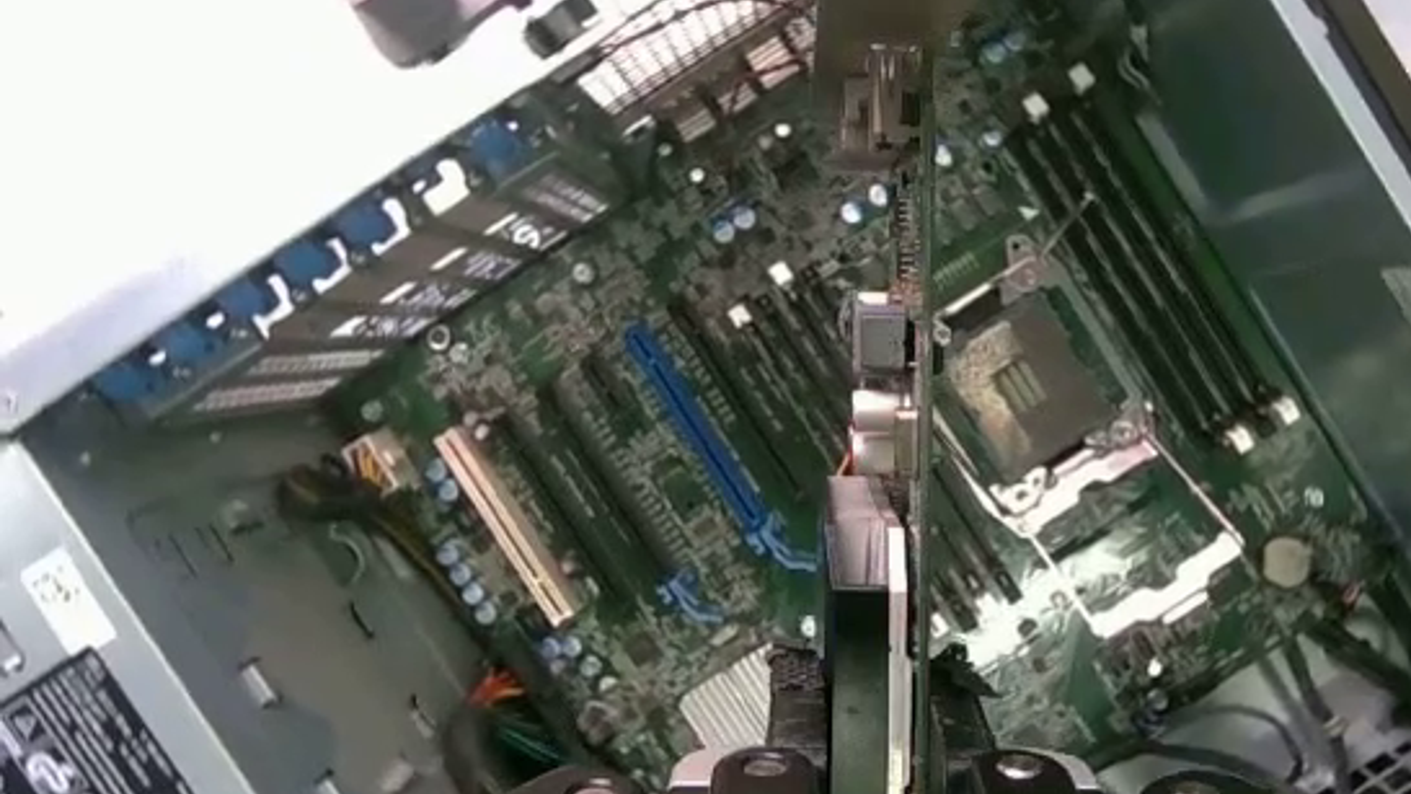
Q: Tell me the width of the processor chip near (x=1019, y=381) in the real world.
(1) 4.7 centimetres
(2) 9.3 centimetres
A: (1) 4.7 centimetres
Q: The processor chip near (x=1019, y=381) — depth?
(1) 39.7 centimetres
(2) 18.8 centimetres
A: (1) 39.7 centimetres
